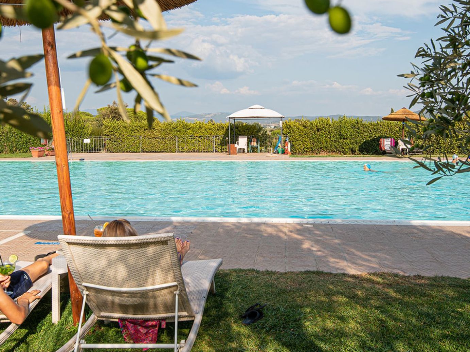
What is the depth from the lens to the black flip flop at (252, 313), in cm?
455.5
